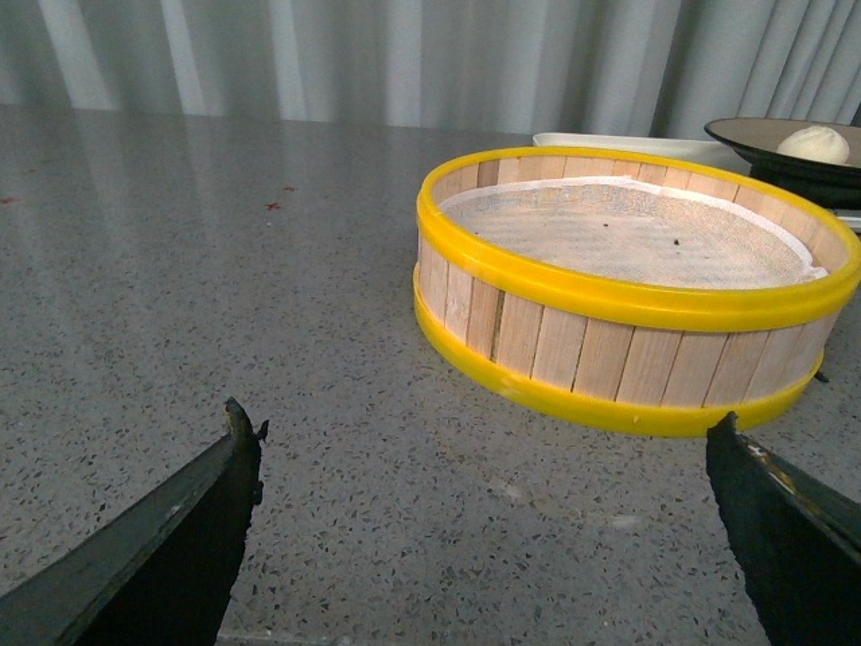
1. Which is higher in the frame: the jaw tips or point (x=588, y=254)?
point (x=588, y=254)
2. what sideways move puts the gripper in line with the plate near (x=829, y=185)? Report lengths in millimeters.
295 mm to the right
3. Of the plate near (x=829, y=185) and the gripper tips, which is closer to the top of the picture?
the plate near (x=829, y=185)
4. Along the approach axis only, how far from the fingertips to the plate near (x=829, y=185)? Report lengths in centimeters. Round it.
33 cm
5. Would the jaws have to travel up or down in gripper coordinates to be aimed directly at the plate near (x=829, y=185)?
down
